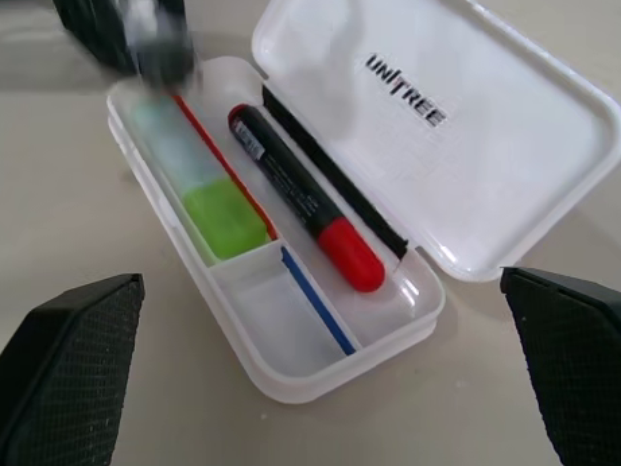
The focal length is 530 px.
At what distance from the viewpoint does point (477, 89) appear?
0.811ft

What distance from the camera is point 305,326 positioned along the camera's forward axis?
0.751ft

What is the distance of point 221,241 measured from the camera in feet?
0.769

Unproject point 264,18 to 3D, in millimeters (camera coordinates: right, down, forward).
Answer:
(-28, -129, 321)

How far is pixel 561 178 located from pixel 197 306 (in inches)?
6.44

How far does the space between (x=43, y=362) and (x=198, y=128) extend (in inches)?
8.95

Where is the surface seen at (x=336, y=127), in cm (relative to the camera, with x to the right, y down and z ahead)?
(1.4, -5.8, 29.3)

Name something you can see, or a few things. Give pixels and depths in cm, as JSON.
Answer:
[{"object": "red marker", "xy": [297, 193], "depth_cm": 25.6}, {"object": "green marker", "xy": [197, 181], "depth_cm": 25.4}]

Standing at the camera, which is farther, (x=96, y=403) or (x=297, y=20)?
(x=297, y=20)

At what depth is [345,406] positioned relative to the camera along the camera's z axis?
8.16 inches

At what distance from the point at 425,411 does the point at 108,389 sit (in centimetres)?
15.4

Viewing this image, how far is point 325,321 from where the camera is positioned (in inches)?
8.85

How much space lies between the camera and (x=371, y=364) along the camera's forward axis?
0.211 meters

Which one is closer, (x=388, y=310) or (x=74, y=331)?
(x=74, y=331)

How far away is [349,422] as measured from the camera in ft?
0.665

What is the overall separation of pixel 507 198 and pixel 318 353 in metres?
0.107

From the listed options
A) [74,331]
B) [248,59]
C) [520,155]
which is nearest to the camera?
[74,331]

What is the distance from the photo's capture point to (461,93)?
0.825 feet
